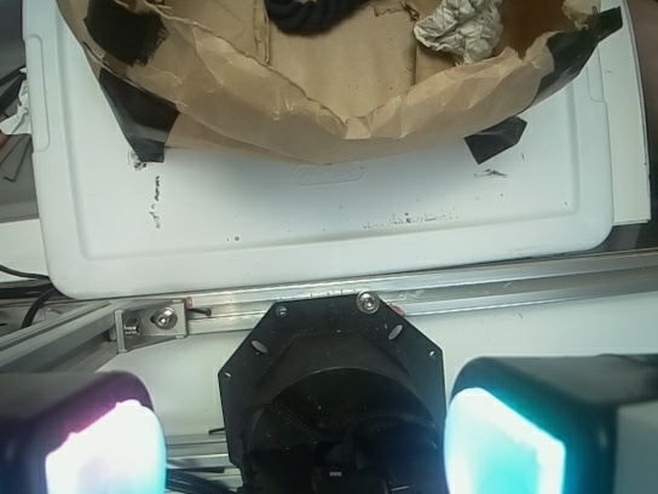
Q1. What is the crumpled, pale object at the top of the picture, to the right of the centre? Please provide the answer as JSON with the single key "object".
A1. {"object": "crumpled paper"}

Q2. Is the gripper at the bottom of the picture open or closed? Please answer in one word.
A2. Open

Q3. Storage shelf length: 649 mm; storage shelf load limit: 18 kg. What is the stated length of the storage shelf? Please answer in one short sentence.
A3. The stated length of the storage shelf is 649 mm.

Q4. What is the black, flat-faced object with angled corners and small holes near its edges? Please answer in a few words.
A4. A black mounting plate

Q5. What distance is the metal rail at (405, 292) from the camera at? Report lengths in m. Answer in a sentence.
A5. It's roughly 0.276 metres from the lens.

